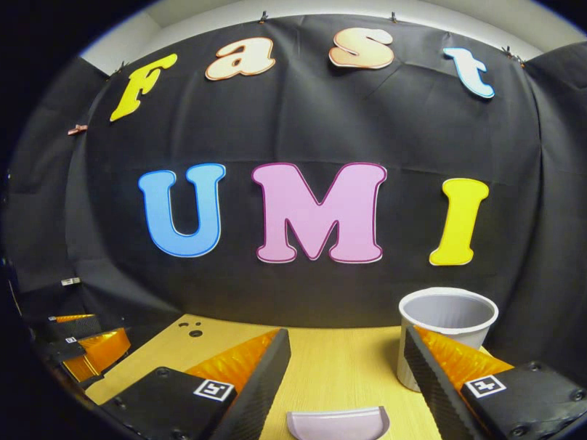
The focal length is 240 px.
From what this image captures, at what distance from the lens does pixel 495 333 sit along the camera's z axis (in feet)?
1.849

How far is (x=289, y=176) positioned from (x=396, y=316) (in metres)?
0.601

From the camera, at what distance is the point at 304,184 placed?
60.0 centimetres

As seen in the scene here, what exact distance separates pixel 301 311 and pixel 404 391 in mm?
419

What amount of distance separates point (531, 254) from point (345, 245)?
2.338 ft

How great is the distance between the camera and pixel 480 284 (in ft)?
1.881

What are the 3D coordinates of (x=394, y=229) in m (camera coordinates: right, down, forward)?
(0.274, 0.029, 0.587)

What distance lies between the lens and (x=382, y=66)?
487 mm

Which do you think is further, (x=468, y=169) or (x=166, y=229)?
(x=166, y=229)

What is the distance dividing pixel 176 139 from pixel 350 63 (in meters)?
0.573

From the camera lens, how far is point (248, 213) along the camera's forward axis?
642 mm

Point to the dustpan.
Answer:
[338, 430]

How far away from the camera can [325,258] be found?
0.633 metres

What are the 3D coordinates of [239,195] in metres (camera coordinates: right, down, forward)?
(-0.153, -0.077, 0.636)

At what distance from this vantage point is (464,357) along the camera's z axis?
72 mm

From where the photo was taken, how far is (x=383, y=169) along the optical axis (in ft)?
1.833
